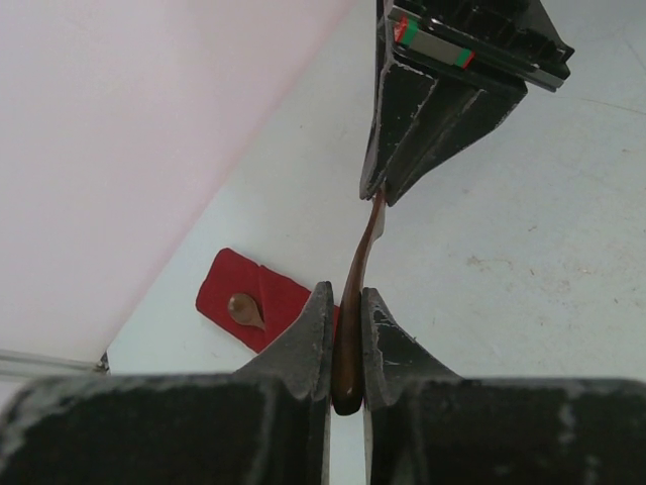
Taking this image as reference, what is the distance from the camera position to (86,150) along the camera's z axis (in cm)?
59.9

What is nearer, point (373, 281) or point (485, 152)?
point (485, 152)

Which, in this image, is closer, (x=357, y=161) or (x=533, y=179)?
(x=533, y=179)

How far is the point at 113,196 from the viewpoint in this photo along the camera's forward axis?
2.119ft

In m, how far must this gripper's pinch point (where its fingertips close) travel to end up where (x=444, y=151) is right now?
0.09

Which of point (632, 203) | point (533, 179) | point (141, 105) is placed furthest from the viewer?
point (141, 105)

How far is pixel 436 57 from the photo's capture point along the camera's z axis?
0.533ft

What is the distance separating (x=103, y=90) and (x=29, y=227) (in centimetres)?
21.6

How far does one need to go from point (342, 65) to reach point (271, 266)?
30.0 centimetres

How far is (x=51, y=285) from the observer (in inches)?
26.52

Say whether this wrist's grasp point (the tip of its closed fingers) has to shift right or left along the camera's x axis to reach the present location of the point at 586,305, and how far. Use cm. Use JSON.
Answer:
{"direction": "right", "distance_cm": 18.0}

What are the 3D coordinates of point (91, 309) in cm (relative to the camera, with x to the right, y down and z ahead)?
(-36.9, 10.8, 72.3)

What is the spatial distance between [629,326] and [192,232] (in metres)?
0.61

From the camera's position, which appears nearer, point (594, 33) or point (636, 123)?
point (636, 123)

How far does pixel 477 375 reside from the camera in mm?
334

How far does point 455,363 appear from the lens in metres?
0.35

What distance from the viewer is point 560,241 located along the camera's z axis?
0.33 metres

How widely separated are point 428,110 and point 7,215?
0.62 metres

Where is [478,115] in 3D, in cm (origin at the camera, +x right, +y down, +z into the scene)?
(6.7, -5.4, 18.1)

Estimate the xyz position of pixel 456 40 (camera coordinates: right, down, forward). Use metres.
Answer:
(0.049, -0.074, 0.156)

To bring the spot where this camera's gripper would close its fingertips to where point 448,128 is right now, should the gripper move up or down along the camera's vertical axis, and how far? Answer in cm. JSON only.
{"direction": "up", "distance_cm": 6.9}

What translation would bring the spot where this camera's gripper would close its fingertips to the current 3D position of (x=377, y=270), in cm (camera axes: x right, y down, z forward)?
(4.5, 1.0, 29.1)

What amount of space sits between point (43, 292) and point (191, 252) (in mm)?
217

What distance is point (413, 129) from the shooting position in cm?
19.2

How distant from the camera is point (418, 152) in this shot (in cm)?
20.3

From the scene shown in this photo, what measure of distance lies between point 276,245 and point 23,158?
0.33m

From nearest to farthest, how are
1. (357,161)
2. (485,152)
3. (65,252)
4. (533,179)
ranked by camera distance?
(533,179) < (485,152) < (357,161) < (65,252)
